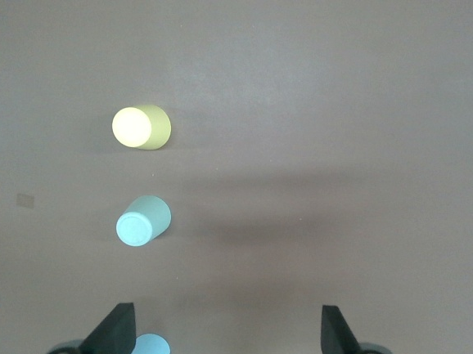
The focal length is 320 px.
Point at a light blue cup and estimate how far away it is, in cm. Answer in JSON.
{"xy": [146, 218], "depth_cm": 48.5}
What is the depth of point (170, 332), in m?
0.618
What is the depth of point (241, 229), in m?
0.574
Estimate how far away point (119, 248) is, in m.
0.581
